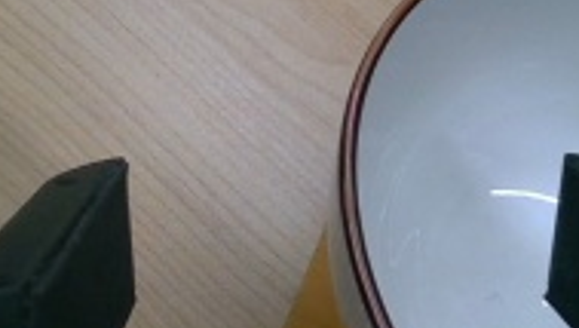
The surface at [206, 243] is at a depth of 165 millimeters.
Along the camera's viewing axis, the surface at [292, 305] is 158 millimeters out.
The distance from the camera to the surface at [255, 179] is 174 millimeters.
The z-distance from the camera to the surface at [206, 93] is 184 millimeters.
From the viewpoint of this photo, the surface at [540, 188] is 167 millimeters away.
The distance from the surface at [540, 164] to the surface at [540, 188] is 7 millimeters.
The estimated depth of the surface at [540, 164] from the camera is 164 millimeters.
